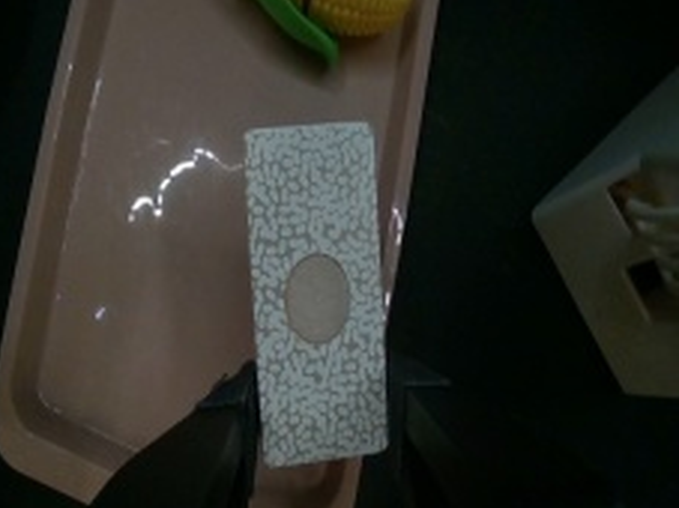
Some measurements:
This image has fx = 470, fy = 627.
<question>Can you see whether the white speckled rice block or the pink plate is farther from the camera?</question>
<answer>the pink plate</answer>
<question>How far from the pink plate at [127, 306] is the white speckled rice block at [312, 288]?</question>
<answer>11.5 cm</answer>
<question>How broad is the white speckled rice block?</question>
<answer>3.3 cm</answer>
